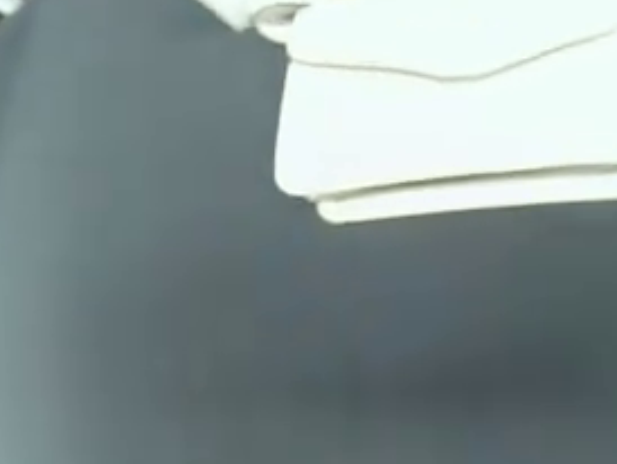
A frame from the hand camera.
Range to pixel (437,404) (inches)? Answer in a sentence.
Pixel (437,404) is at a depth of 9.9 in.
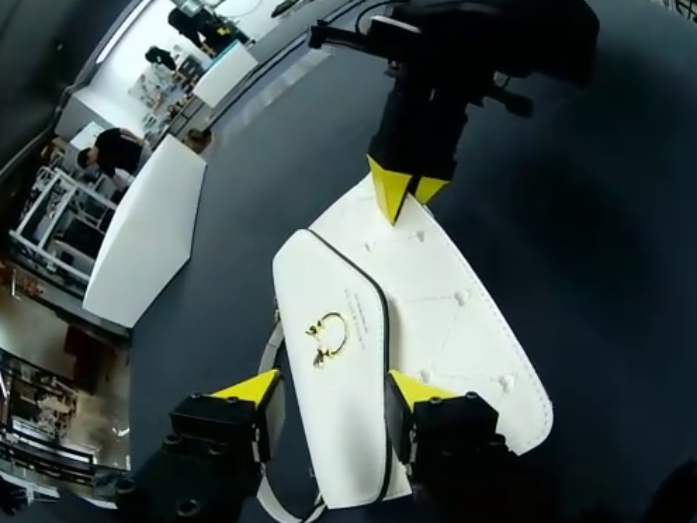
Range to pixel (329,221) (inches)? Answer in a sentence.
Pixel (329,221) is at a depth of 8.7 in.
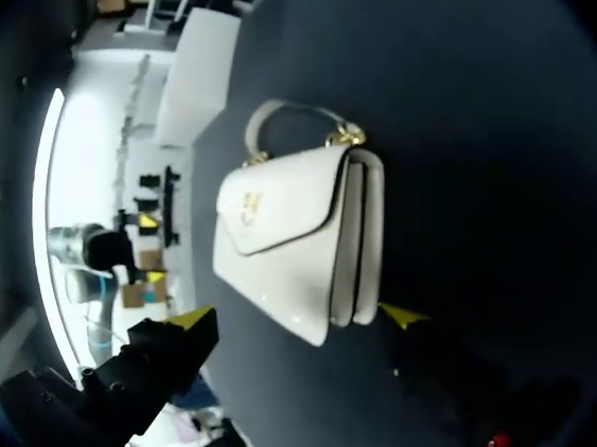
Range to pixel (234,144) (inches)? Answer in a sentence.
Pixel (234,144) is at a depth of 14.6 in.
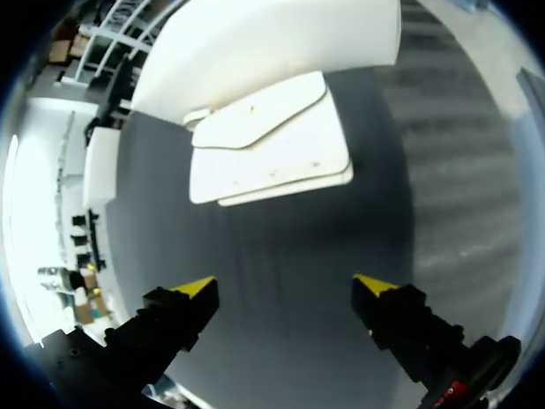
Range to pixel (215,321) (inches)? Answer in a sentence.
Pixel (215,321) is at a depth of 12.3 in.
